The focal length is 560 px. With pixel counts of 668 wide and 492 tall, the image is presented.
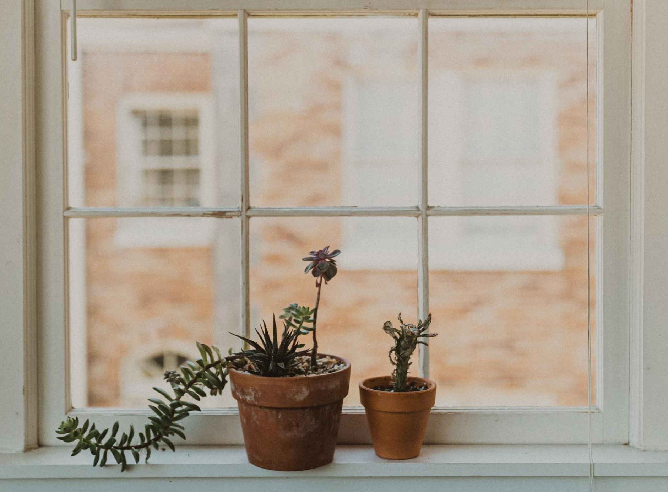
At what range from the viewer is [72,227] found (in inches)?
53.6

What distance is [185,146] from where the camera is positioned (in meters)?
4.55

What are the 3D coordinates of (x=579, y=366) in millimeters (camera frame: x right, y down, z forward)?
(1671, 820, 3806)

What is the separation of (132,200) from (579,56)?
3.84m

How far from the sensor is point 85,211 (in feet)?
3.87

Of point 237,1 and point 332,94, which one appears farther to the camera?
point 332,94

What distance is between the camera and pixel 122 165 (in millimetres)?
4594

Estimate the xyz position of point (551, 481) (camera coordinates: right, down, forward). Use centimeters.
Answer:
(42, 46, 108)

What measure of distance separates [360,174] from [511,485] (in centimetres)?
361

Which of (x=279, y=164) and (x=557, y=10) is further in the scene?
(x=279, y=164)

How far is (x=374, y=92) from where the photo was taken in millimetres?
4519

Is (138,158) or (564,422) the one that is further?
(138,158)

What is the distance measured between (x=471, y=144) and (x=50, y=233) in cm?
394

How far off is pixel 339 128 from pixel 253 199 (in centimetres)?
98

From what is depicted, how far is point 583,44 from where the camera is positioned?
3987mm

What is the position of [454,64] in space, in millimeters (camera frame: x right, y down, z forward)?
(991, -1500, 4612)

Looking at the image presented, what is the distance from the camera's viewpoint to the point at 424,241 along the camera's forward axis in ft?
3.91

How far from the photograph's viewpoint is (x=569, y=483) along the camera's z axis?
1078mm

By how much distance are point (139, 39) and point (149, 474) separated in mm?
4159

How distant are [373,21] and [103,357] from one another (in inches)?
155

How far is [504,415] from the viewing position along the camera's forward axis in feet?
3.89
